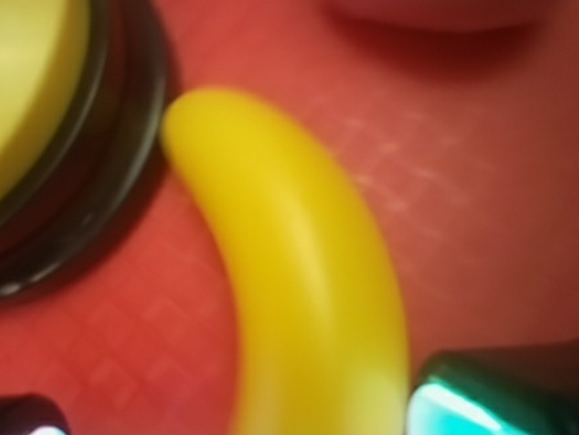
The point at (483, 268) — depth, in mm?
92 millimeters

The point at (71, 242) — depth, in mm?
84 millimeters

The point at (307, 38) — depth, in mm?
103 millimeters

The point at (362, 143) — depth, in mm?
98 millimeters

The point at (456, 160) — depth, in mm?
97 millimeters

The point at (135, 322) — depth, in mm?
89 millimeters

